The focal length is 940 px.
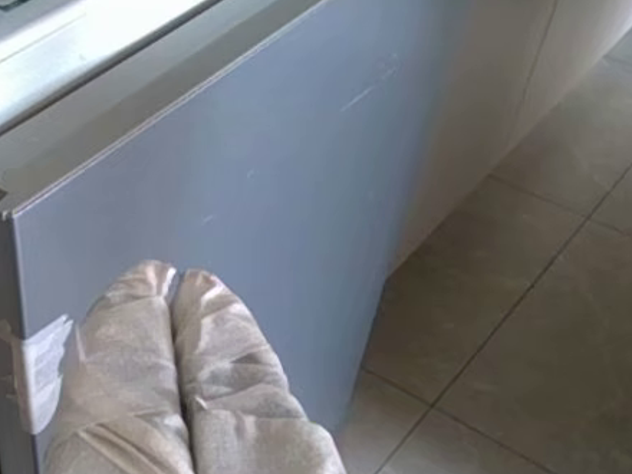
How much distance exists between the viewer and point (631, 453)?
152.9cm

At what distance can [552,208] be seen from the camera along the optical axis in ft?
6.444

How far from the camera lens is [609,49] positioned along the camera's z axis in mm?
2299

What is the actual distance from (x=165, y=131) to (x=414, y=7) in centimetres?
36.1

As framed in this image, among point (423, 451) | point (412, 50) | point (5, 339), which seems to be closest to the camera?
point (5, 339)

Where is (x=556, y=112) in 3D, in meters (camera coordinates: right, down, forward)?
(0.490, -0.256, 2.227)

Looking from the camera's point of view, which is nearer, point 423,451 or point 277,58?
point 277,58

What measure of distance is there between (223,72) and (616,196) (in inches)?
59.92

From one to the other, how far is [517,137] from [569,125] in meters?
0.310

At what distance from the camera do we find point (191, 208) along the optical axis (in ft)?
2.239

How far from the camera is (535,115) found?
1.983 meters

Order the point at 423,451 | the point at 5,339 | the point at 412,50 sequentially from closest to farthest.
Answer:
the point at 5,339 < the point at 412,50 < the point at 423,451

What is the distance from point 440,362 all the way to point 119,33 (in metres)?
1.085

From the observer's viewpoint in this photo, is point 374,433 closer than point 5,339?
No

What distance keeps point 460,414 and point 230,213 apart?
891mm

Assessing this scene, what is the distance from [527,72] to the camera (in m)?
1.745

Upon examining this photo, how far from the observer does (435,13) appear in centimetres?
95.1

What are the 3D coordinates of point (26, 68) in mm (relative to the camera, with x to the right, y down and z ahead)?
(-174, -103, 559)

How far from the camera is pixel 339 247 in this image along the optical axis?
39.81 inches

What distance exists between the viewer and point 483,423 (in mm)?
1524

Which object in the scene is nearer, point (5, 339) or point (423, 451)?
point (5, 339)

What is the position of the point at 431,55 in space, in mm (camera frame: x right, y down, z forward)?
(103, -173, 986)

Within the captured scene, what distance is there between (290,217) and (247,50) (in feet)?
0.738
